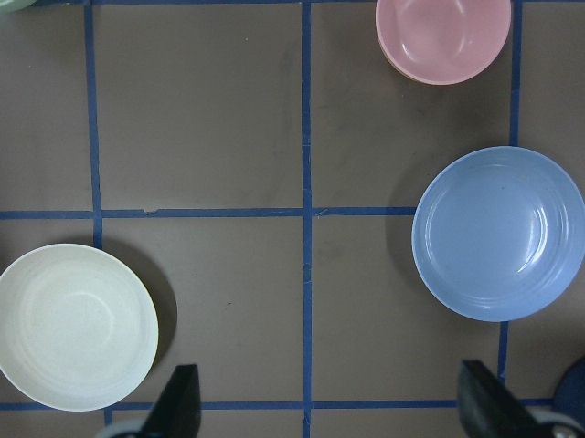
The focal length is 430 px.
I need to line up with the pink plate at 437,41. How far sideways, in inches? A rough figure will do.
6 right
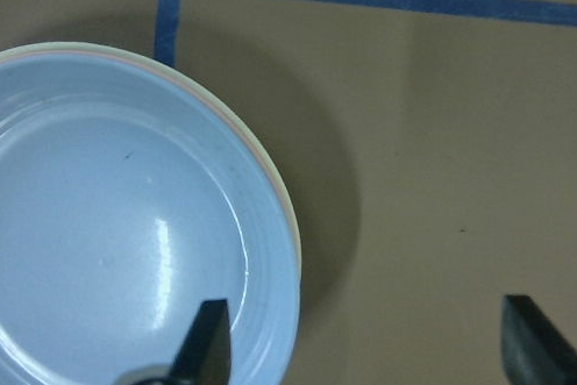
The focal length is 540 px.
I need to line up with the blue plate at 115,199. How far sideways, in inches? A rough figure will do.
5 left
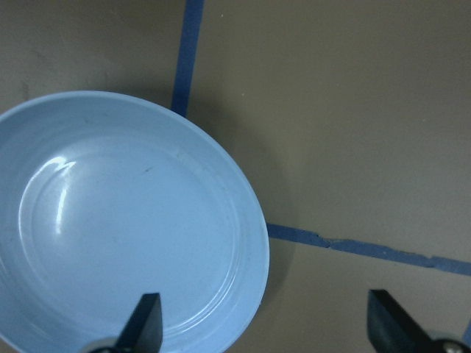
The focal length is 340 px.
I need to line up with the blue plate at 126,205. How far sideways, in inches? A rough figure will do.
3 left
